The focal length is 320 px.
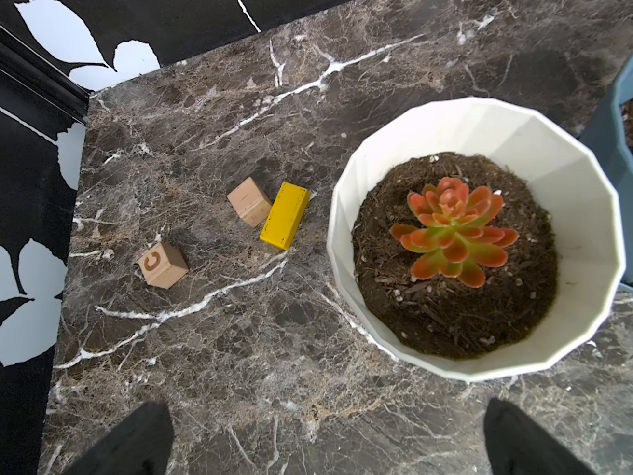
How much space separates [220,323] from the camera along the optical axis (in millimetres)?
320

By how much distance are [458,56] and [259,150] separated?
22.8 cm

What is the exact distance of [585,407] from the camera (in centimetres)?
22.4

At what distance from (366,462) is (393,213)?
0.600 feet

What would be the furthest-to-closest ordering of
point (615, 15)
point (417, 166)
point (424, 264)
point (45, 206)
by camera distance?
point (45, 206) → point (615, 15) → point (417, 166) → point (424, 264)

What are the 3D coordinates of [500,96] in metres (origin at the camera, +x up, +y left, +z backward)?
(0.126, -0.175, -0.301)

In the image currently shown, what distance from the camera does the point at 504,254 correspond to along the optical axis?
0.170 meters

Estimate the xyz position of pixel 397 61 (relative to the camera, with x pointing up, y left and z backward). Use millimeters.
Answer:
(178, -88, -344)

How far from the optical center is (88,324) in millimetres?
364

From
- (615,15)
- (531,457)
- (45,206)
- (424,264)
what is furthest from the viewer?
(45,206)

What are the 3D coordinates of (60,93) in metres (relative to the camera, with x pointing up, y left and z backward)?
(0.189, 0.357, -0.461)

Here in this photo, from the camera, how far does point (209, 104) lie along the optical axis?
40.2cm

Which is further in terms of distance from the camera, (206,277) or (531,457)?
(206,277)

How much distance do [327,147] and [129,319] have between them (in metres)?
0.270

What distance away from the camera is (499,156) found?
0.200m

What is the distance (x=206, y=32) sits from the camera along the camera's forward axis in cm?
43.2

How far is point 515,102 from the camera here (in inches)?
11.64

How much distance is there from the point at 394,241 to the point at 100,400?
13.00 inches

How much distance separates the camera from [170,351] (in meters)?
0.327

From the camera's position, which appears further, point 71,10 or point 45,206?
point 45,206

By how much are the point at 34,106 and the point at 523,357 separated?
60.6 centimetres

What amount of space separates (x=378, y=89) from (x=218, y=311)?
270 millimetres

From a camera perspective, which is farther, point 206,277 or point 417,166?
point 206,277
